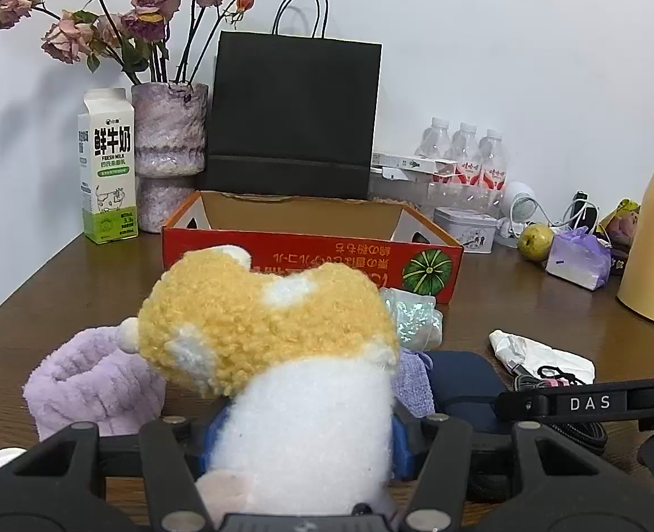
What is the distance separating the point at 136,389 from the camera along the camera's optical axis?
0.21 metres

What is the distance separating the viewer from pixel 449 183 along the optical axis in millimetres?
751

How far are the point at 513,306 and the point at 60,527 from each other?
52.8 cm

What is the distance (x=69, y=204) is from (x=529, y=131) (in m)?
0.94

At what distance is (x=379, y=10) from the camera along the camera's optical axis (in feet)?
2.20

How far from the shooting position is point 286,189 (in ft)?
2.10

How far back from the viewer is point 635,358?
0.39 meters

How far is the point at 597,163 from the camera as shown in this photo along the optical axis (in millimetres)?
846

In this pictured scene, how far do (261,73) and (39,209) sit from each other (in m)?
0.50

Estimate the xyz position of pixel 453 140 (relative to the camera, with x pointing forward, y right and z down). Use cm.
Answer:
(77.1, 24.9, -24.8)

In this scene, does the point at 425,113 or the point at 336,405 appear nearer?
the point at 336,405

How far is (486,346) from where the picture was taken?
0.39 metres

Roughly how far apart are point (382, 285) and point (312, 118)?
305 mm

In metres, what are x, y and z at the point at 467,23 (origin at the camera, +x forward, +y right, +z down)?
(0.698, 0.281, -0.483)

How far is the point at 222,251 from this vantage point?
0.16 metres

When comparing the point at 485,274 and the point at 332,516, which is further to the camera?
the point at 485,274

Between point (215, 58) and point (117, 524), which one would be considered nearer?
point (117, 524)
